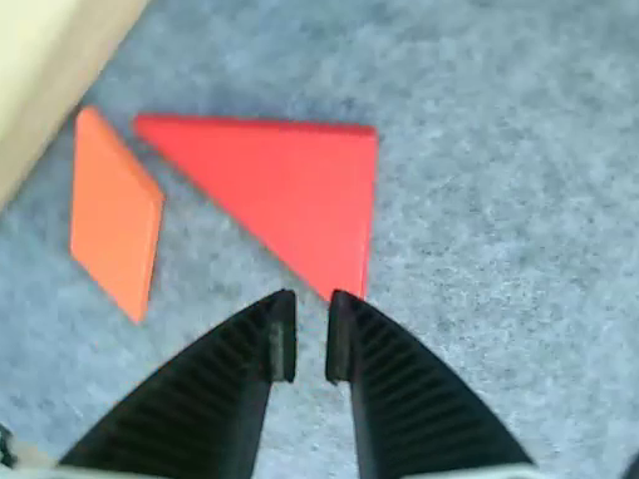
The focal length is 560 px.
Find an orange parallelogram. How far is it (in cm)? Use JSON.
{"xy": [113, 208], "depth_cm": 17.4}
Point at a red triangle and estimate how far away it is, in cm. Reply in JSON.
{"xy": [283, 189], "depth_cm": 16.7}
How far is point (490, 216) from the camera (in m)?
0.17
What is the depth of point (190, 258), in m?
0.19
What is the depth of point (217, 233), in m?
0.18
